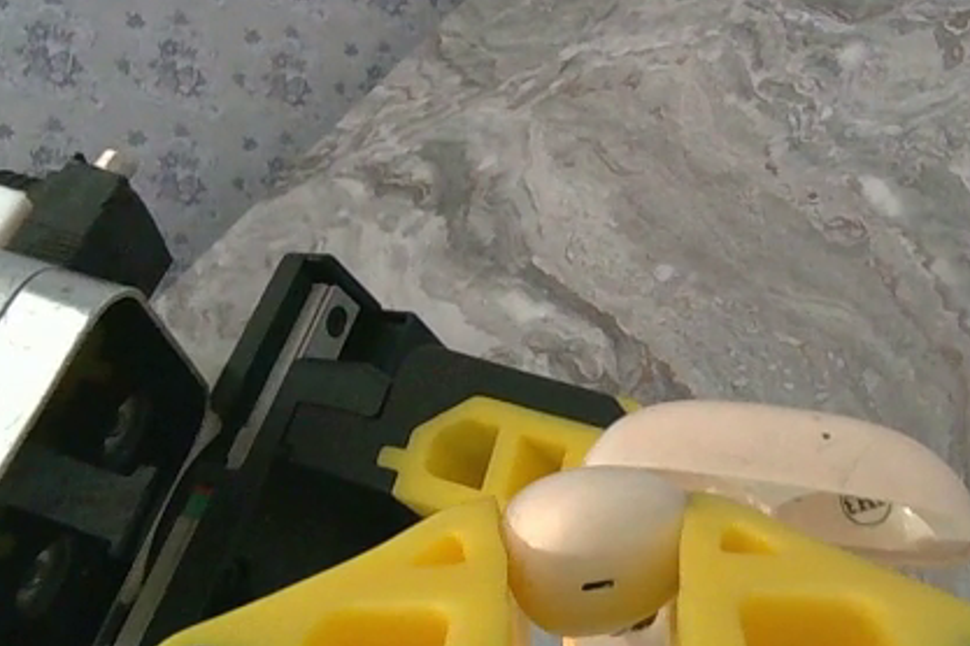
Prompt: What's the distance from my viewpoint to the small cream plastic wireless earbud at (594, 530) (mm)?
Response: 82

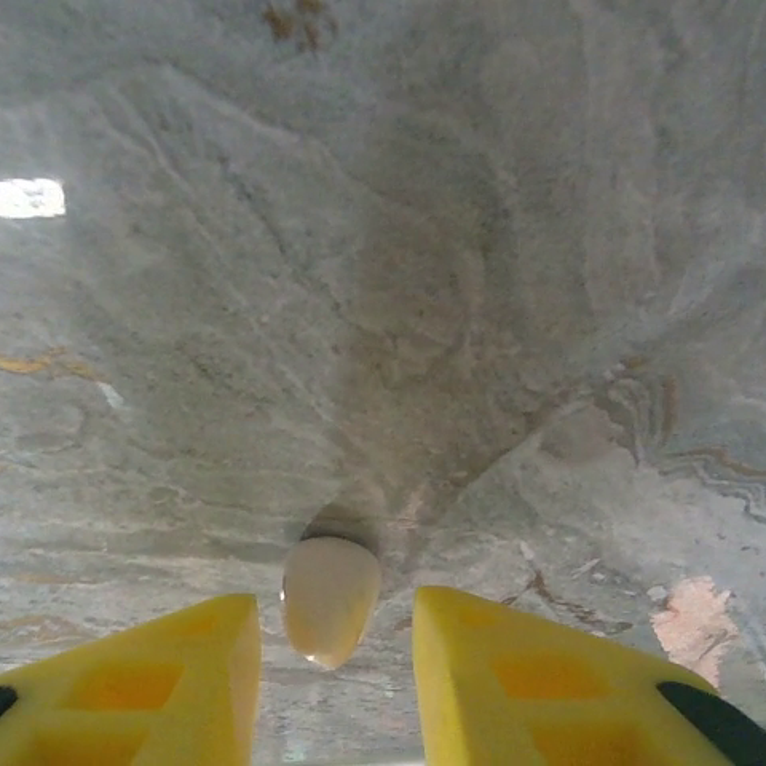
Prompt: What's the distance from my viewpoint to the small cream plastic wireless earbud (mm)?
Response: 91

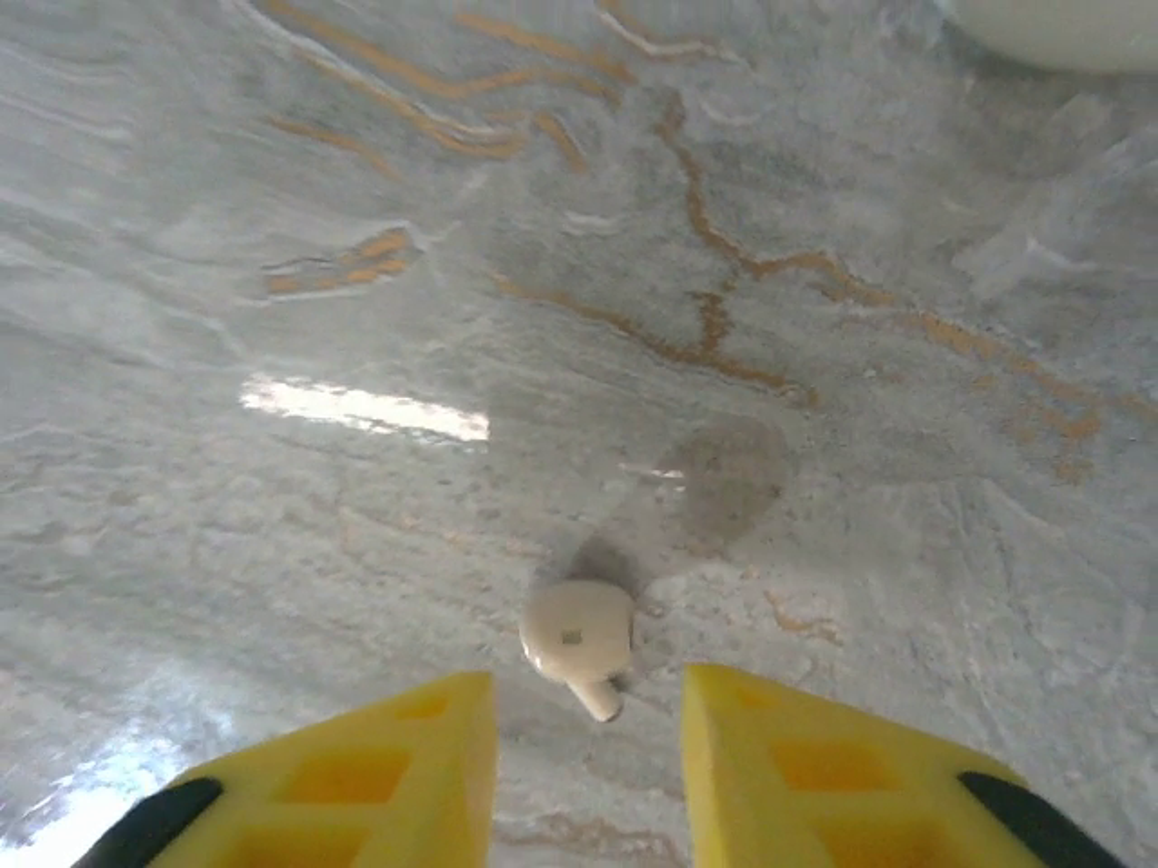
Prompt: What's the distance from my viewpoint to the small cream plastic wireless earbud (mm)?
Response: 111

